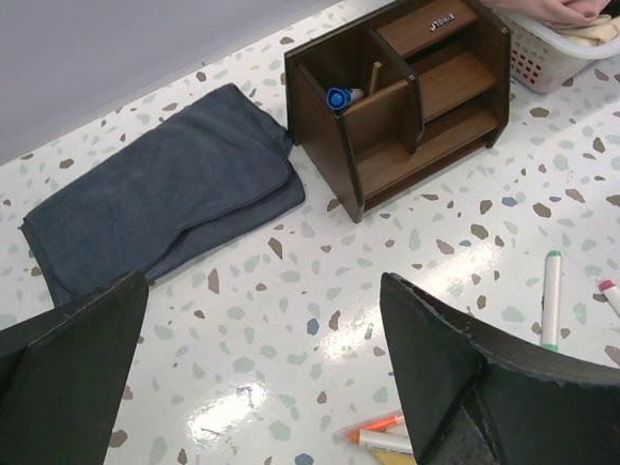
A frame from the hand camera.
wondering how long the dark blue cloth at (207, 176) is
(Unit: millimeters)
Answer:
311
